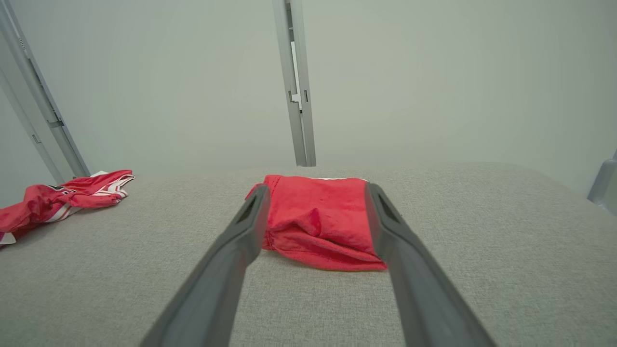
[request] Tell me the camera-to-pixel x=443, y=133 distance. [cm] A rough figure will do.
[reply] 73
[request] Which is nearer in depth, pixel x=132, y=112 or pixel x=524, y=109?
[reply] pixel x=524, y=109
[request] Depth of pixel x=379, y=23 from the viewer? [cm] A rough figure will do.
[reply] 64
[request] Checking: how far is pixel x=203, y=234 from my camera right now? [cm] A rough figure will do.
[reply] 34
